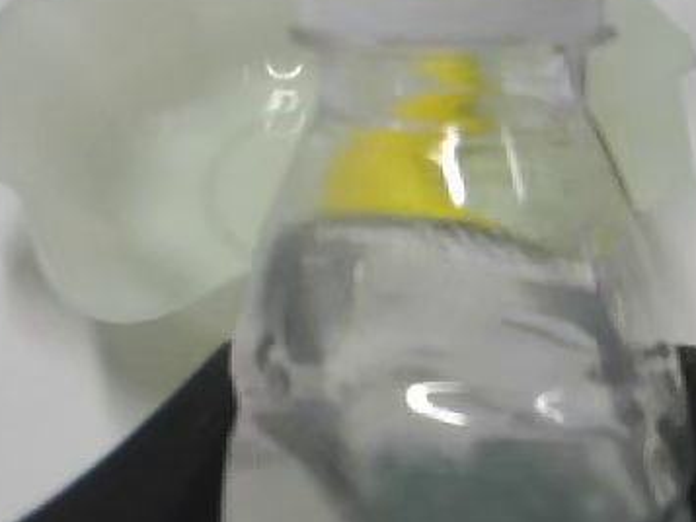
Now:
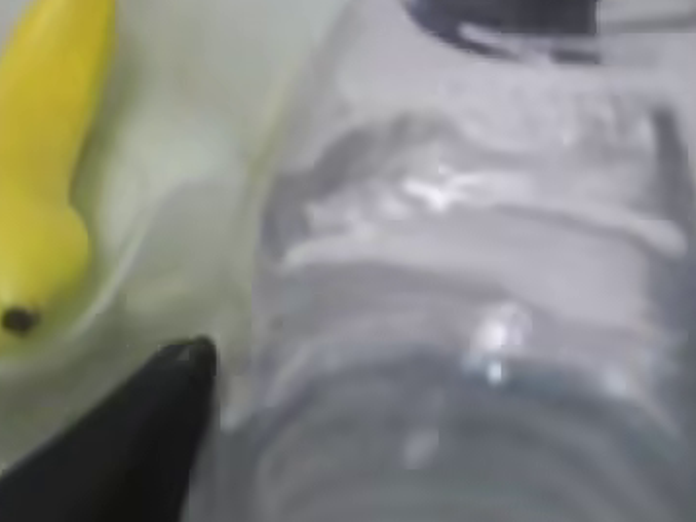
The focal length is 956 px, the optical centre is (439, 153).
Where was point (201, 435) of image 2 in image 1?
on the gripper
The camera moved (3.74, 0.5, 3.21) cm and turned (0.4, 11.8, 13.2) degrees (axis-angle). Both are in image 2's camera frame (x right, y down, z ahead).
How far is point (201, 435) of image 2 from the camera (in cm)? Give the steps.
In image 1: it moves with the camera, so can't triangulate
Estimated depth ≈ 11.0 cm
